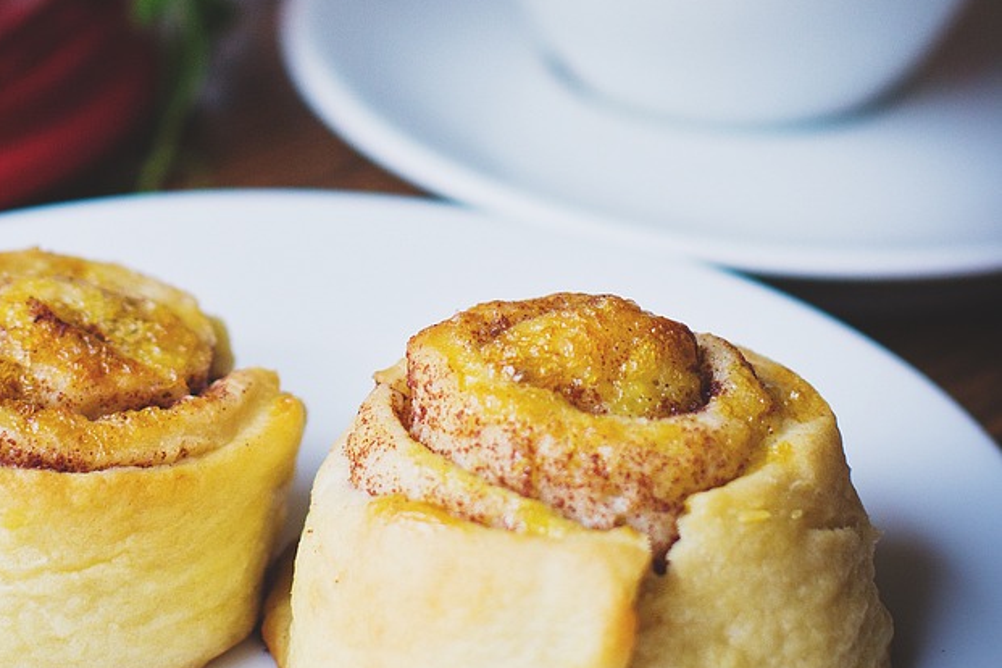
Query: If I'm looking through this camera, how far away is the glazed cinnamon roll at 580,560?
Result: I'd estimate 14.8 inches.
